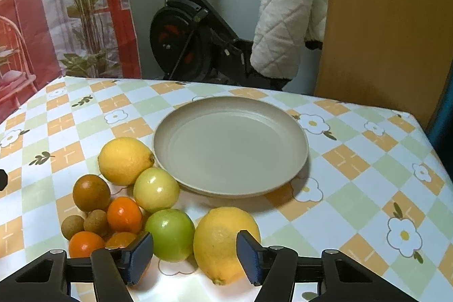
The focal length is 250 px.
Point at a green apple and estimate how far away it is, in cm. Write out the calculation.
Location: (171, 228)
Endpoints: (162, 209), (182, 260)
Span in pixels = √((182 - 162)² + (260 - 209)²) = 55 px
Actual span ≈ 4.8 cm
Distance = focal length × actual span / span in pixels = 250 × 4.8 / 55 = 21.8 cm
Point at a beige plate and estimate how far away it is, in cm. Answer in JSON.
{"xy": [233, 147], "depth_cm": 32.6}
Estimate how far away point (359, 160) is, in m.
0.30
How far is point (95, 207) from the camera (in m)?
0.25
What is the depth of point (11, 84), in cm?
73.8
